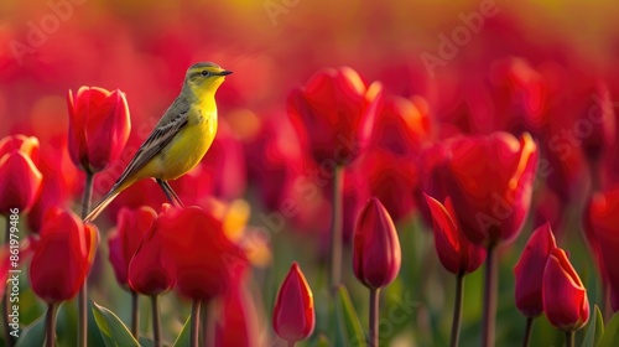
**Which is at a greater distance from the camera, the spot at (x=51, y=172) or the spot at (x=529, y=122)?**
The spot at (x=529, y=122)

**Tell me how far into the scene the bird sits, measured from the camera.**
1.16 meters

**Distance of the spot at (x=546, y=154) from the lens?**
1.39 meters

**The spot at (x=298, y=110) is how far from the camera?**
1.27 meters

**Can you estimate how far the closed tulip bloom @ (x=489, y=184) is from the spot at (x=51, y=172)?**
0.34 meters

